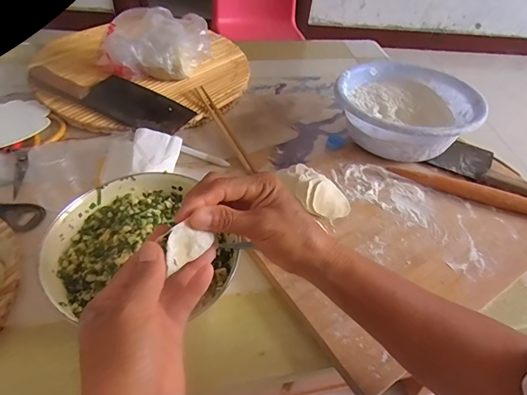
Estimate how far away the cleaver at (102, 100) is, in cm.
66.2
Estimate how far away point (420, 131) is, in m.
0.59
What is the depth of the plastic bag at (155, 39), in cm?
71.5
